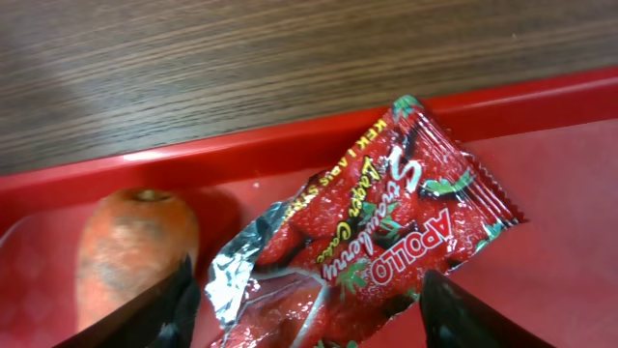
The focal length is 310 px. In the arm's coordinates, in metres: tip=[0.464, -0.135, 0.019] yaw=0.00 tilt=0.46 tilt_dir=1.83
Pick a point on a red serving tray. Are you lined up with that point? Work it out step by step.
Red serving tray: at (537, 126)
Going straight down, the gripper lands at: (307, 282)
Gap right in the picture ≈ 0.075 m
Gap up in the picture ≈ 0.051 m
Picture right, in the arm's axes = (cos(yaw), sin(yaw)) = (cos(0.00), sin(0.00)) = (1.000, 0.000)
Picture up, in the arm's axes = (-sin(yaw), cos(yaw)) = (0.000, 1.000)
Move = gap right · picture right + gap up · picture up = 0.075 · (1.000, 0.000) + 0.051 · (0.000, 1.000) = (0.075, 0.051) m
New position = tip + move = (0.464, -0.135) + (0.075, 0.051) = (0.539, -0.084) m
Distance to move = √(0.075² + 0.051²) = 0.091 m
Lined up (within 0.02 m)? 0.091 ≥ 0.02, so no
